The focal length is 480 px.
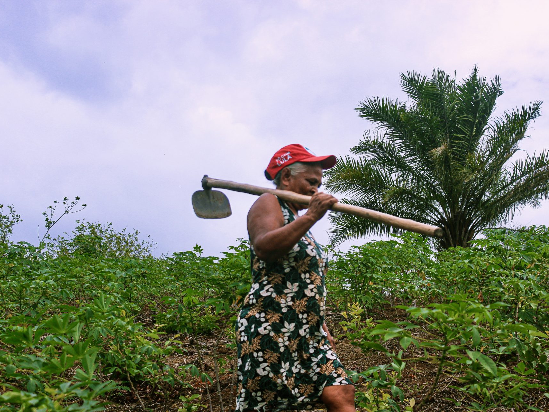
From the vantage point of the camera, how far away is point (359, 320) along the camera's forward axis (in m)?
3.34

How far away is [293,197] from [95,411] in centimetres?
117

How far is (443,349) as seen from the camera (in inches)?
70.1

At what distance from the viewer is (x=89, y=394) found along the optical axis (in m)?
1.41

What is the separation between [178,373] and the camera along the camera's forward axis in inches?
125

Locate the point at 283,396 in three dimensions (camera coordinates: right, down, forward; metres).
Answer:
(0.04, 0.79, 1.98)

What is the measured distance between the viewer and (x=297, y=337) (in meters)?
2.01

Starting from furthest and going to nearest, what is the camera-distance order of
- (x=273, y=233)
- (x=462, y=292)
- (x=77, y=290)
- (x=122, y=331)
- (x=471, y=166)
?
1. (x=471, y=166)
2. (x=77, y=290)
3. (x=462, y=292)
4. (x=122, y=331)
5. (x=273, y=233)

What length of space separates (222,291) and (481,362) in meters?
1.69

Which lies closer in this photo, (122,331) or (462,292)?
(122,331)

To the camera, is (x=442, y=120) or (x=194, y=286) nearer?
(x=194, y=286)

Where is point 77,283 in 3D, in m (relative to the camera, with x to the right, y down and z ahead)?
(-1.60, 0.63, 3.84)

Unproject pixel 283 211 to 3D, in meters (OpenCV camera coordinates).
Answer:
(0.04, 0.03, 2.18)

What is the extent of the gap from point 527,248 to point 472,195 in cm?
1002

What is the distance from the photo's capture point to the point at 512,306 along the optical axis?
9.85 feet

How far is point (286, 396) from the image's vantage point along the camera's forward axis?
1.98 m

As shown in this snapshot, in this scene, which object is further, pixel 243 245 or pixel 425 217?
pixel 425 217

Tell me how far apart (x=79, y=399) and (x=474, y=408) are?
2.50m

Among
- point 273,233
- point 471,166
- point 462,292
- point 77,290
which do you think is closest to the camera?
point 273,233

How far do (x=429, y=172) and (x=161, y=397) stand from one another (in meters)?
11.2

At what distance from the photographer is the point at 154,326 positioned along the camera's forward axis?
457cm

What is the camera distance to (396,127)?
13089 mm

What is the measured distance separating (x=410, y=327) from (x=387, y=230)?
38.3 feet
